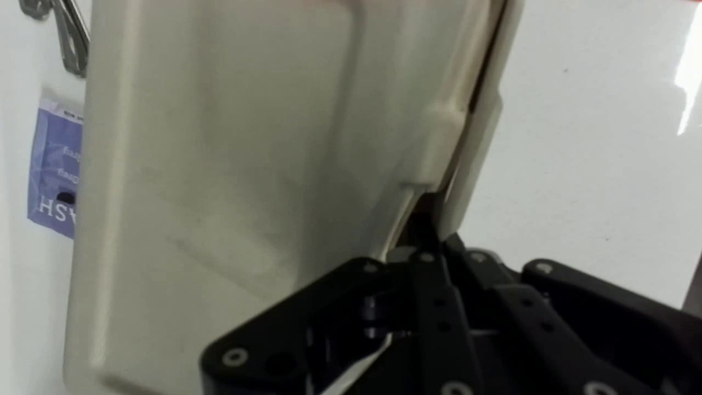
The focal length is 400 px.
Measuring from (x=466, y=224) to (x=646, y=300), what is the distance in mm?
106

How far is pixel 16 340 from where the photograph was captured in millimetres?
272

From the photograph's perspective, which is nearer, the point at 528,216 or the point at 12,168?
the point at 528,216

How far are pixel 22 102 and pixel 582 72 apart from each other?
1.005ft

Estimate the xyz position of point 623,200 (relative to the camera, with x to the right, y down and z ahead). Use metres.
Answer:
(0.131, 0.001, 0.196)

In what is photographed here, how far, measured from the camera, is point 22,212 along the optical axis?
0.830 feet

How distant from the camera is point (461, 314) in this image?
0.093 m

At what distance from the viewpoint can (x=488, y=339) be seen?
0.094 m

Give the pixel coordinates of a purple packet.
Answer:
[55, 170]

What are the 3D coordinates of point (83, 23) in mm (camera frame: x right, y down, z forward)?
(-148, -96, 220)

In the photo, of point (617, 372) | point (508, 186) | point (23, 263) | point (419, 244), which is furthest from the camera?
point (23, 263)

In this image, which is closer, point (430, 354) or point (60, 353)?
point (430, 354)

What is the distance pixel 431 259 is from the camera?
0.414ft

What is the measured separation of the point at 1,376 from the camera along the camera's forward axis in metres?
0.280

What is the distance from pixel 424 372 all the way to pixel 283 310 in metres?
0.041

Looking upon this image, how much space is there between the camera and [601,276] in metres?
0.204

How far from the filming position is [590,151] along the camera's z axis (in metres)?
0.193

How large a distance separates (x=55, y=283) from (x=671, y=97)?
0.359 m
